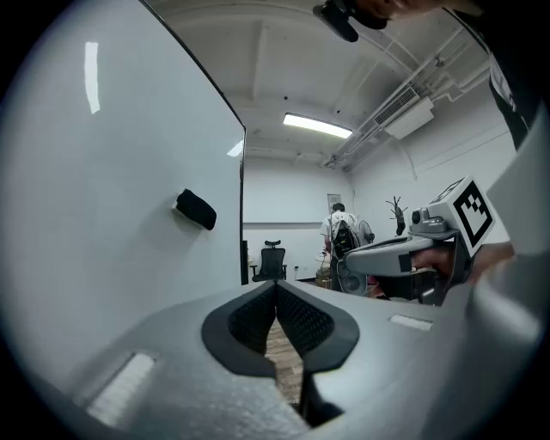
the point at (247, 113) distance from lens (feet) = 7
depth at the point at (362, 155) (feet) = 10
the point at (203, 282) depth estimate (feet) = 1
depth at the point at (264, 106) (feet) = 6
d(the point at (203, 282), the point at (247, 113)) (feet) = 9
